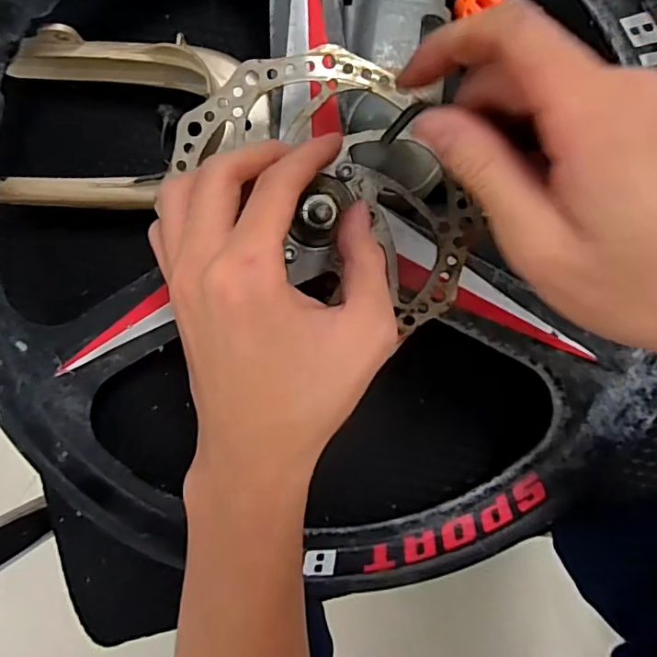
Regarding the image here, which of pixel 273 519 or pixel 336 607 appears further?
pixel 336 607

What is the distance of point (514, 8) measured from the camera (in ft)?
0.52

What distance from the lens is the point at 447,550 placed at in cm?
33.3

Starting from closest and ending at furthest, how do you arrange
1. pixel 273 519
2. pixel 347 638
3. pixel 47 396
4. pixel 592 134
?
pixel 592 134 < pixel 273 519 < pixel 47 396 < pixel 347 638

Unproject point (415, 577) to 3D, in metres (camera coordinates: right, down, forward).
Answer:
(0.043, 0.130, 0.331)

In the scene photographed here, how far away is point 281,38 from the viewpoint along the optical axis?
270mm

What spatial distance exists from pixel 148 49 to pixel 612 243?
0.25m

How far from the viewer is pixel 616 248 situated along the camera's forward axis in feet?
0.57

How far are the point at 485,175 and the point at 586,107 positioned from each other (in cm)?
3.6

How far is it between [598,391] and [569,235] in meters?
0.18

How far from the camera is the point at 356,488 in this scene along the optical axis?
1.178ft

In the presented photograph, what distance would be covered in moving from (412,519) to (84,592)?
0.699 feet

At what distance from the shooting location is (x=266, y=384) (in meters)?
0.20

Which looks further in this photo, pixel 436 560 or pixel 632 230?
pixel 436 560

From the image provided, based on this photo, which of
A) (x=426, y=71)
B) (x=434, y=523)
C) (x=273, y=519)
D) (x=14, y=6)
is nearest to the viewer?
(x=426, y=71)

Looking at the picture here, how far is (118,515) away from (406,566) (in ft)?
0.53

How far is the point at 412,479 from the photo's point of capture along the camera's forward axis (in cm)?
35.9

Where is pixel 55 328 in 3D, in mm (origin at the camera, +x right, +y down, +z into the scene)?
(-156, -1, 294)

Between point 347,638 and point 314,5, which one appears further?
point 347,638

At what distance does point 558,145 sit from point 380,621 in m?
0.83

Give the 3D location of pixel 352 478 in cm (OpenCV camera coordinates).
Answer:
(1.1, 8.7, 35.8)

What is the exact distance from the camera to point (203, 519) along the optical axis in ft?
0.76

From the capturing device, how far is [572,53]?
160mm
